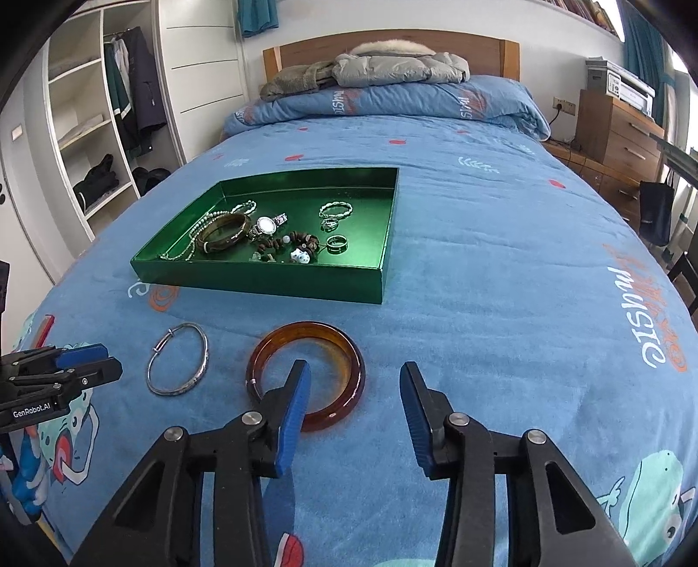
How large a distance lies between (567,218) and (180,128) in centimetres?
166.2

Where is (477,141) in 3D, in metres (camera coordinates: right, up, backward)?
(0.342, 0.436, -0.606)

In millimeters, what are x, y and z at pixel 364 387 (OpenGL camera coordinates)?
(6, -55, -158)

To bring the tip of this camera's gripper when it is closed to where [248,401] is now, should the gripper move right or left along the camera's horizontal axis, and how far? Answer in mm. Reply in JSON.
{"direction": "left", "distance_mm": 70}

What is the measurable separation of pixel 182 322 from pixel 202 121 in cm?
159.7

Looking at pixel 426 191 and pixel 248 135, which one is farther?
pixel 248 135

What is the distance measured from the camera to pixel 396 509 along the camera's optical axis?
10.5 cm

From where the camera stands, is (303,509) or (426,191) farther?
(426,191)

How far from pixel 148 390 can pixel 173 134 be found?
5.006 ft

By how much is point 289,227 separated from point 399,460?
0.261 metres

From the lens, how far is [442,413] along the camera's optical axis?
80 millimetres

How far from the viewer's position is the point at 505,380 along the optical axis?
5.87 inches

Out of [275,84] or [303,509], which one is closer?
[303,509]

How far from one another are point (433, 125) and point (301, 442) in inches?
37.53

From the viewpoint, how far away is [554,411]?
0.127 meters

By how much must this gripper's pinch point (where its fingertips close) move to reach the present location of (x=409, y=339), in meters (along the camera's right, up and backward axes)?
(0.036, 0.008, -0.051)

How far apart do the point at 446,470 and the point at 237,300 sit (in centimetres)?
20.8

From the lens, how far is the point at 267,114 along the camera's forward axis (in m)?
1.021

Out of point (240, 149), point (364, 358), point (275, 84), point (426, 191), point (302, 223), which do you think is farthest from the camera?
point (275, 84)

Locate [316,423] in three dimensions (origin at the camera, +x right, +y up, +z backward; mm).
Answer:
(-21, -70, -138)

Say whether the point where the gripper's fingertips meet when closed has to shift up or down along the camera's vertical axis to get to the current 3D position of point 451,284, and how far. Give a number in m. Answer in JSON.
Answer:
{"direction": "up", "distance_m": 0.047}

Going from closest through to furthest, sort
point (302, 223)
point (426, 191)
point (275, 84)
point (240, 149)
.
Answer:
point (302, 223), point (426, 191), point (240, 149), point (275, 84)

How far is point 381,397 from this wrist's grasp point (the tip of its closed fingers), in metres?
0.036

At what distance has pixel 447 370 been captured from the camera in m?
0.161

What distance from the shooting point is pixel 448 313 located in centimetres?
19.3

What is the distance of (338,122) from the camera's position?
85.8 centimetres

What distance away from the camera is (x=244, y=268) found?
0.206m
